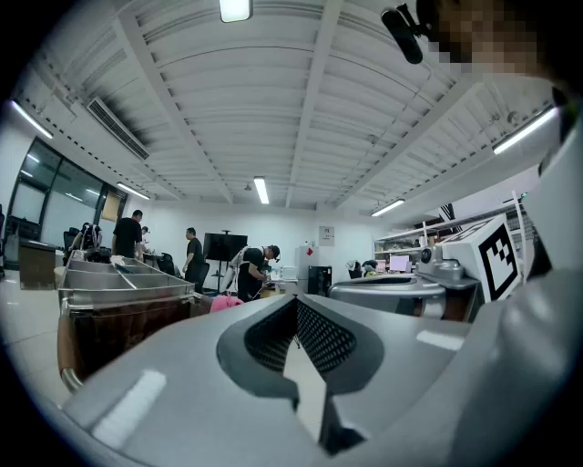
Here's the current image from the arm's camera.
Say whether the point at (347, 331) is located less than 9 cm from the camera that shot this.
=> yes
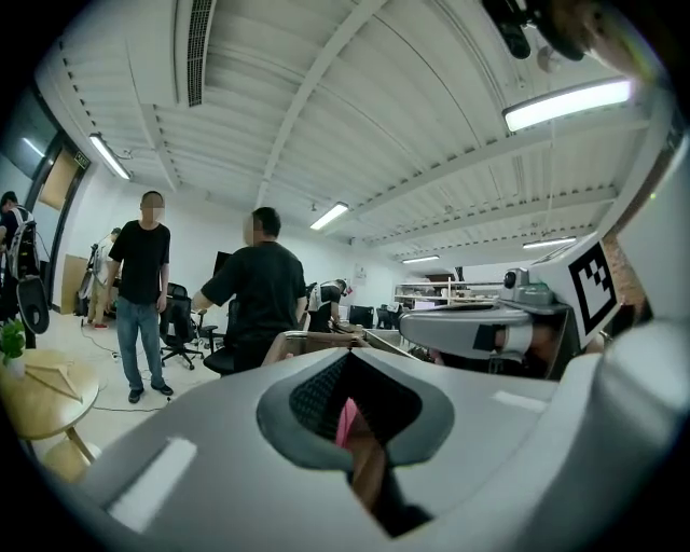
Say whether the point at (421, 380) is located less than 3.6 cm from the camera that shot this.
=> no
